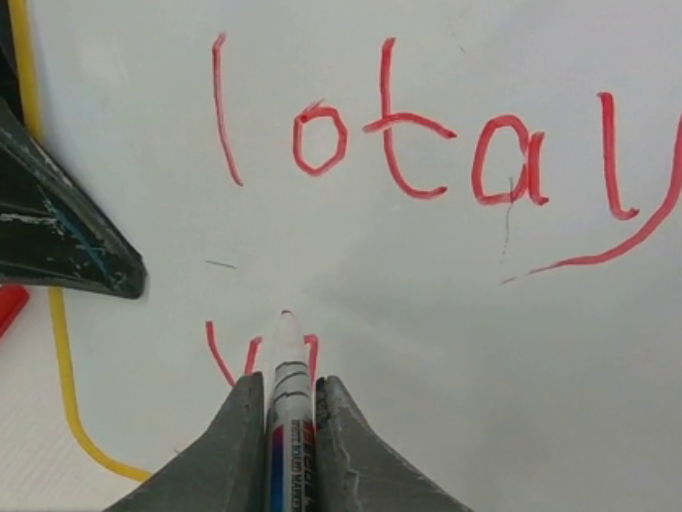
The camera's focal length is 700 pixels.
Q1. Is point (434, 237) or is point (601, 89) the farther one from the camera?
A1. point (434, 237)

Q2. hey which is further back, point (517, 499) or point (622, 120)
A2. point (517, 499)

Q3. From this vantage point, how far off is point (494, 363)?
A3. approx. 21.8 centimetres

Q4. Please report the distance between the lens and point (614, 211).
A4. approx. 19.1 centimetres

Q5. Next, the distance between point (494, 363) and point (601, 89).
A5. approx. 8.5 centimetres

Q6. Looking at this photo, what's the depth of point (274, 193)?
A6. approx. 21.9 centimetres

